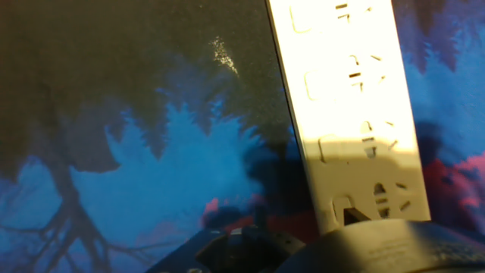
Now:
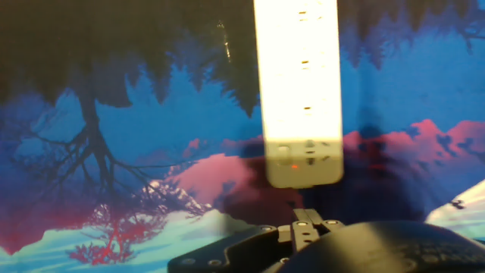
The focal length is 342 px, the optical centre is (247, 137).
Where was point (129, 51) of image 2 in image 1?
[106, 95]
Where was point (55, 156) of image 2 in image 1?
[29, 248]
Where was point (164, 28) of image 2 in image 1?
[149, 57]
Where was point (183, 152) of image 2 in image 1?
[198, 220]
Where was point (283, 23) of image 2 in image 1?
[316, 24]
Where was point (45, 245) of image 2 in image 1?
out of view
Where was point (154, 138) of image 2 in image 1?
[157, 206]
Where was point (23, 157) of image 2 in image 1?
out of view
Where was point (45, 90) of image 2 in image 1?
[2, 163]
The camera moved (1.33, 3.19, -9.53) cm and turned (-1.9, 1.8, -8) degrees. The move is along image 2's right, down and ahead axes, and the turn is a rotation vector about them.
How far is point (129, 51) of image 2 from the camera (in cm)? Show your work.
Match in image 1: (106, 95)
Lens distortion: small
Without the rotation = (106, 95) rotated by (1.9, -1.8, 8) degrees = (101, 62)
Parallax in x = 101 - 129 = -28 px
Pixels from centre = 101 - 247 = -146 px
Depth = (focal length * move right - pixels from centre * move ahead) / parallax = (342 * 1.33 - (-146) * (-9.53)) / (-28) = (454.86 - 1391.38) / (-28) = -936.52 / (-28) = 33.4 cm
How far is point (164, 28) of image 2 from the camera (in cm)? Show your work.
Match in image 1: (149, 57)
Lens distortion: small
Without the rotation = (149, 57) rotated by (1.9, -1.8, 8) degrees = (150, 30)
Parallax in x = 150 - 164 = -14 px
Pixels from centre = 150 - 247 = -97 px
Depth = (focal length * move right - pixels from centre * move ahead) / parallax = (342 * 1.33 - (-97) * (-9.53)) / (-14) = (454.86 - 924.41) / (-14) = -469.55 / (-14) = 33.5 cm
